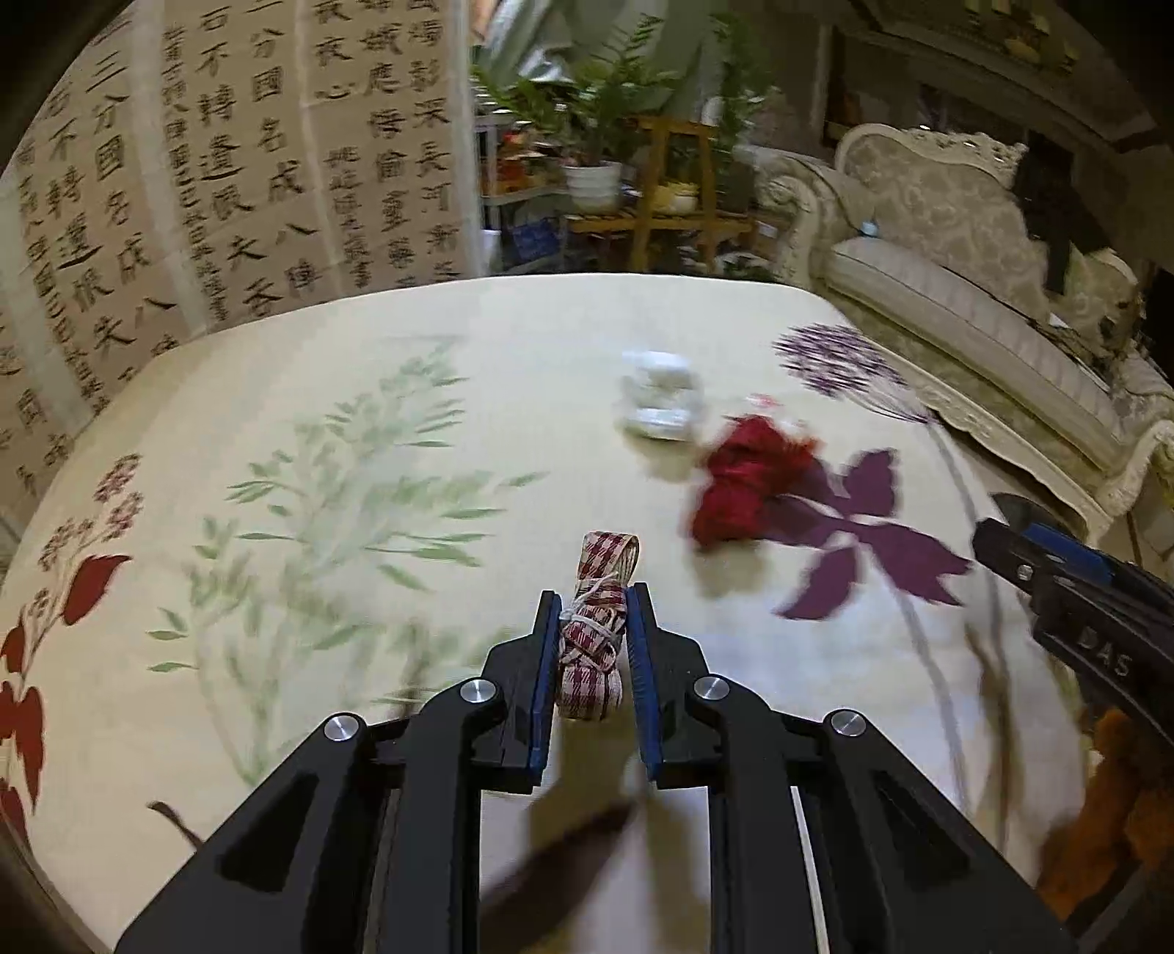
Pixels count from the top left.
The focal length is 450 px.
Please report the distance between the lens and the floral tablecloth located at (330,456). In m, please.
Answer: 0.207 m.
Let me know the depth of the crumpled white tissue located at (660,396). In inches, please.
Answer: 7.9 in.
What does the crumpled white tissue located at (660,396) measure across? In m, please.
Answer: 0.038 m.
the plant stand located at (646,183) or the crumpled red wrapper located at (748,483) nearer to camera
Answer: The crumpled red wrapper.
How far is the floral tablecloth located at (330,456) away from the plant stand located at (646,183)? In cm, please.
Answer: 106.5 cm.
